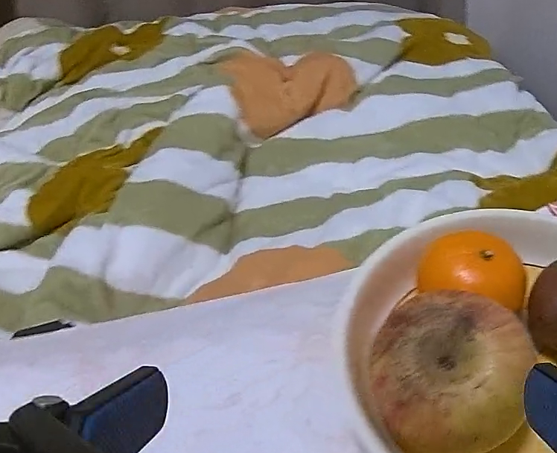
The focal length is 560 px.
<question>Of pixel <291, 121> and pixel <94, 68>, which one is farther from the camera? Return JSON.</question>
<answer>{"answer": "pixel <94, 68>"}</answer>
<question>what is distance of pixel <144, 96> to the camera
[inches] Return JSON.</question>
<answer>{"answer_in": 34}</answer>
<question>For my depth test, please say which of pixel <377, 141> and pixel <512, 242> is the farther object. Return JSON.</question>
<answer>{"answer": "pixel <377, 141>"}</answer>
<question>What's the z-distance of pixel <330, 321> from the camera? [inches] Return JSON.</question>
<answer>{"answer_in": 12}</answer>
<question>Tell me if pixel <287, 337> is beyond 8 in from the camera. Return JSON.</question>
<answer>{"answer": true}</answer>
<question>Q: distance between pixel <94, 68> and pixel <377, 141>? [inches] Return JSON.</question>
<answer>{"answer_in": 23}</answer>
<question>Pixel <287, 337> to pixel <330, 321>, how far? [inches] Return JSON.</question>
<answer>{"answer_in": 1}</answer>
